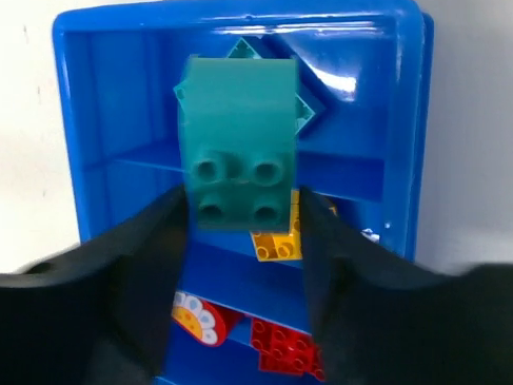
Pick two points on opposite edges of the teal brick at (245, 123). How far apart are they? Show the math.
Actual size ≈ 5.7 cm
Edges: (240, 57), (254, 231)
Size in the image = sqrt((254 - 240)^2 + (231 - 57)^2) = 175 px
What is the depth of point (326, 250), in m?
0.087
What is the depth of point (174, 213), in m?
0.123
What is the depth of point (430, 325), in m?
0.041
